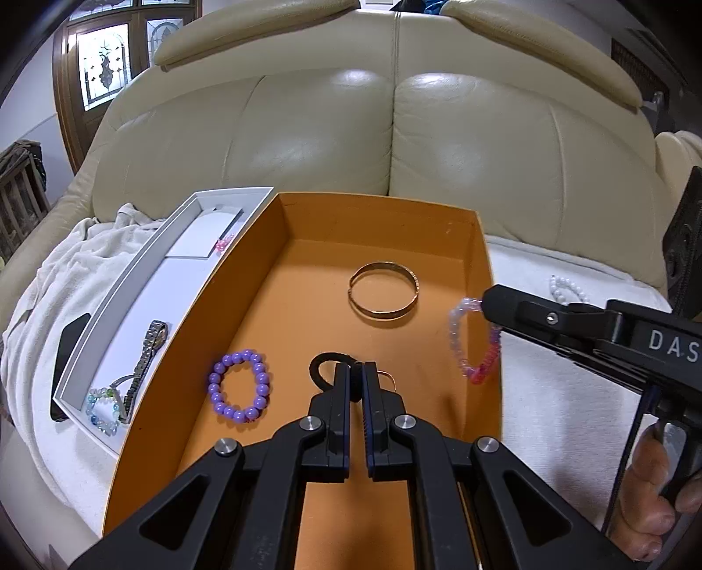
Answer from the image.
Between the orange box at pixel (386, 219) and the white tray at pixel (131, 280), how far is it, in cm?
29.1 centimeters
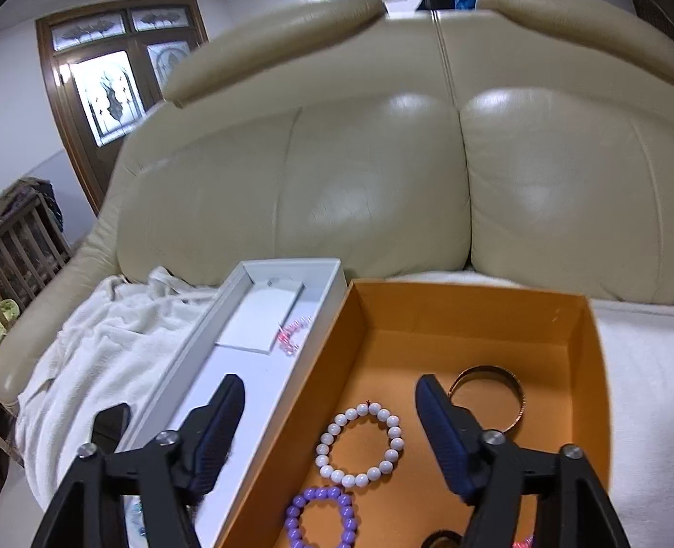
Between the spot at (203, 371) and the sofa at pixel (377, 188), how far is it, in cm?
28.2 centimeters
